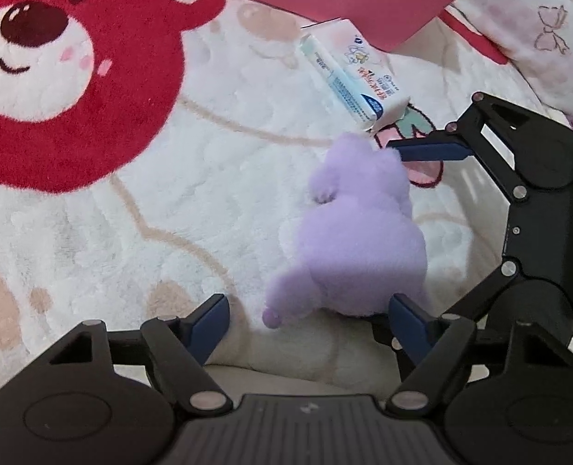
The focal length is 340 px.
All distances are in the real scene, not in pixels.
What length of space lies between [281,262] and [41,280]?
0.118 m

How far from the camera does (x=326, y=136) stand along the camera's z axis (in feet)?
0.672

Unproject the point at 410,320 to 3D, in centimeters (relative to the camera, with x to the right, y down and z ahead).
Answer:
(4.4, 3.2, 11.6)

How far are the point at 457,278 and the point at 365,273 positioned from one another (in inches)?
3.93

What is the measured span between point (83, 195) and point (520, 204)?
207 millimetres

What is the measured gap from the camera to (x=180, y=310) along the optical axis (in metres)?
0.148

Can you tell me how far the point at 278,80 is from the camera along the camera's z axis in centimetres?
20.2

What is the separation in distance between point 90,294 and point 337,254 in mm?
114

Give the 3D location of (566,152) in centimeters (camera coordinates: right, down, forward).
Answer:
(13.8, -3.9, 12.5)

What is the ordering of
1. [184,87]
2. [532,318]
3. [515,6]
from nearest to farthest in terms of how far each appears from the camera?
[532,318] → [184,87] → [515,6]

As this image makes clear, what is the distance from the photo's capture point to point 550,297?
0.113 m

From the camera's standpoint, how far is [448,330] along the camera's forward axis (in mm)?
89

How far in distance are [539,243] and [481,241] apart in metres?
0.113

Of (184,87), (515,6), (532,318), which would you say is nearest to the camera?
(532,318)

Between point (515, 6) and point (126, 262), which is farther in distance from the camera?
point (515, 6)

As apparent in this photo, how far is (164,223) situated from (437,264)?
0.547 feet

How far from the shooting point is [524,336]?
0.075m

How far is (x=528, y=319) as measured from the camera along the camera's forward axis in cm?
11.5

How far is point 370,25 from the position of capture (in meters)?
0.221

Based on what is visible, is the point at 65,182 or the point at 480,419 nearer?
the point at 480,419

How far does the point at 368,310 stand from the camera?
15.9cm

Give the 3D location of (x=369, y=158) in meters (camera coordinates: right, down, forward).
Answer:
(0.045, -0.040, 0.180)

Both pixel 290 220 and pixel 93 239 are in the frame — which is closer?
pixel 93 239
